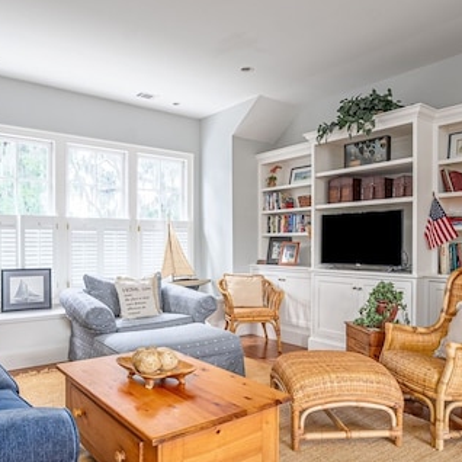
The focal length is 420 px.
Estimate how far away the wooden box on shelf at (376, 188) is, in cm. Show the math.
Endpoints: (360, 188), (392, 188)
Real span ~ 31.2 cm
Apparent span = 392 - 360 = 32 px
Distance from the camera = focal length * real span / apparent span = 420 * 31.2 / 32 = 409.5 cm
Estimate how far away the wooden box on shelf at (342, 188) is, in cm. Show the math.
Endpoints: (327, 190), (360, 190)
Real span ~ 33.7 cm
Apparent span = 360 - 327 = 33 px
Distance from the camera = focal length * real span / apparent span = 420 * 33.7 / 33 = 428.9 cm
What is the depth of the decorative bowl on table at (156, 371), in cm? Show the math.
Endpoints: (127, 373), (194, 365)
Real span ~ 33.2 cm
Apparent span = sqrt((194 - 127)**2 + (373 - 365)**2) = 67 px
Distance from the camera = focal length * real span / apparent span = 420 * 33.2 / 67 = 208.1 cm
